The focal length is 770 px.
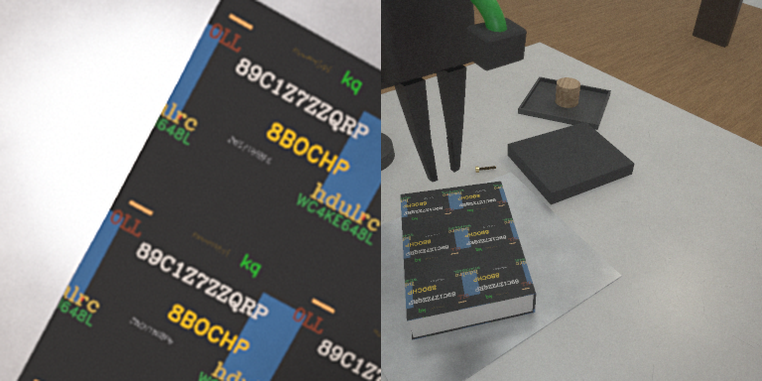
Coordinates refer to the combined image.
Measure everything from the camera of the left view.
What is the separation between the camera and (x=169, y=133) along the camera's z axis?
0.242m

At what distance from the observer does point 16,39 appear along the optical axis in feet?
0.917

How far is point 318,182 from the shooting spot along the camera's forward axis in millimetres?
238

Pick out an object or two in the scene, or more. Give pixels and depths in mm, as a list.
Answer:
- book [268,306]: 243 mm

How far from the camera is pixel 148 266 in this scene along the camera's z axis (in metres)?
0.245

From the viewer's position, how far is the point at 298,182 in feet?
0.784

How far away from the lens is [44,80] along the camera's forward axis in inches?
11.01

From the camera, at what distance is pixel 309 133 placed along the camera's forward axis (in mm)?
238

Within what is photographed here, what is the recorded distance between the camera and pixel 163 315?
0.246 metres
